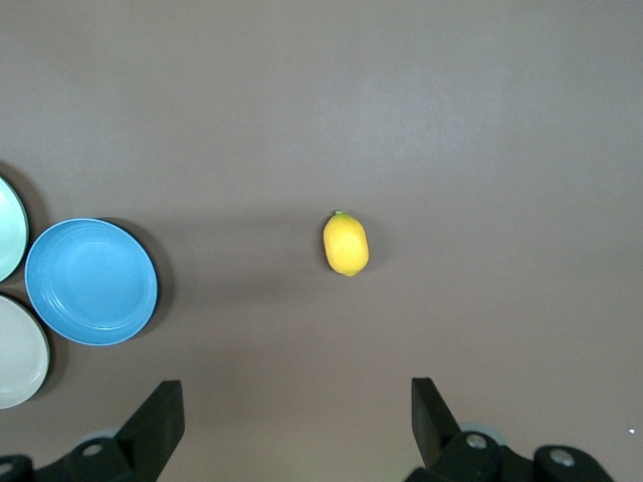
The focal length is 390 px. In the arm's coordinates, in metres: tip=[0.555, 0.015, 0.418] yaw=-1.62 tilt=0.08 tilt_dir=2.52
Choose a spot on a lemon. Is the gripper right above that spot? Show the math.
Lemon: pixel (345, 236)
Going straight down, the gripper lands at: (325, 235)
Offset right in the image ≈ 0.027 m
Offset up in the image ≈ 0.001 m
Image right, in the arm's axes = (cos(yaw), sin(yaw)) = (cos(-1.62), sin(-1.62)) = (-0.049, -0.999)
Image up, in the arm's axes = (-sin(yaw), cos(yaw)) = (0.999, -0.049)
Move = offset right * image right + offset up * image up = 0.027 * (-0.049, -0.999) + 0.001 * (0.999, -0.049) = (0.000, -0.027) m
Goal = tip + move = (0.555, 0.015) + (0.000, -0.027) = (0.555, -0.012) m
Length of the move = sqrt(0.000^2 + (-0.027)^2) = 0.027 m
Lined up (within 0.02 m)? 0.027 >= 0.02, so no
